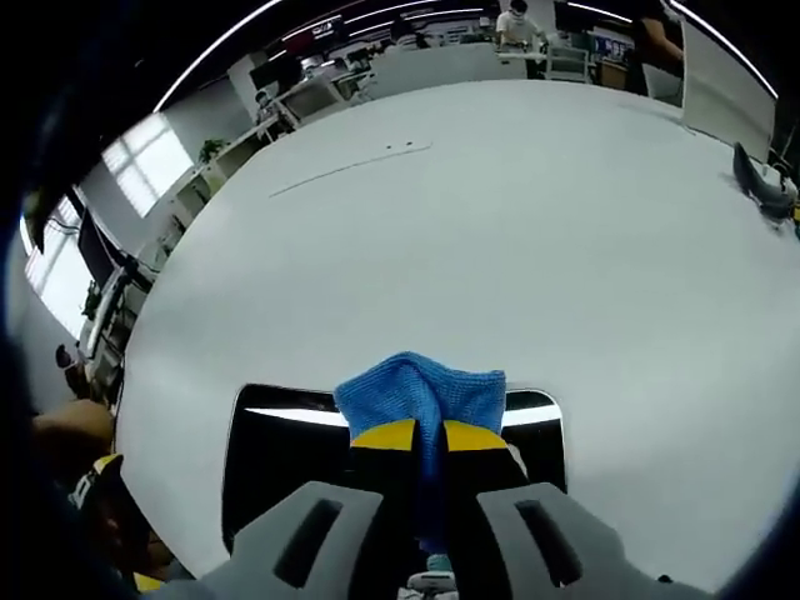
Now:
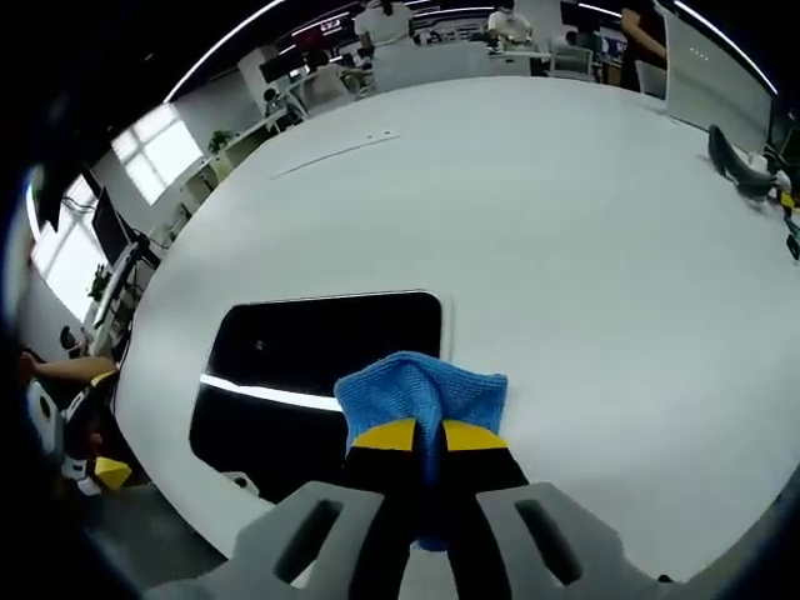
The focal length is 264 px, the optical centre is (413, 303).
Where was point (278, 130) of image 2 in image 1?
[270, 138]
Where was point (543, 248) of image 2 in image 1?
[633, 316]
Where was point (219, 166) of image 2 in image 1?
[211, 177]
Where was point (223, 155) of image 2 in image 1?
[214, 165]
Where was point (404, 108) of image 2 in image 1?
[417, 114]
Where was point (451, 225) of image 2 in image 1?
[533, 284]
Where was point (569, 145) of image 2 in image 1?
[618, 170]
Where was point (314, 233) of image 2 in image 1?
[341, 282]
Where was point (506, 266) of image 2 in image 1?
[604, 344]
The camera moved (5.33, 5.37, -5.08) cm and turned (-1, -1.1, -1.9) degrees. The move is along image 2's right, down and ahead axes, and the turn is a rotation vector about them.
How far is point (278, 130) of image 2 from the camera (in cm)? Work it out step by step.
In image 1: (270, 138)
Lens distortion: too large to triangulate
Depth: about 280.2 cm
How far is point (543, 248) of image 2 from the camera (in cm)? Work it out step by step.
In image 1: (633, 316)
Lens distortion: too large to triangulate
Depth: about 18.1 cm
